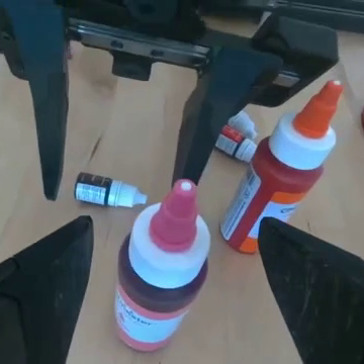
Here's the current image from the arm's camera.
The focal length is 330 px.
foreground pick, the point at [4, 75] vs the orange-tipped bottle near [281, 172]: the orange-tipped bottle near [281, 172]
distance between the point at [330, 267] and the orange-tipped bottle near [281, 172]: 0.093m
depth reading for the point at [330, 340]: 0.077m
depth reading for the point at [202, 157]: 0.151m
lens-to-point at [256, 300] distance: 0.199m
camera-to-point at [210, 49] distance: 0.155m
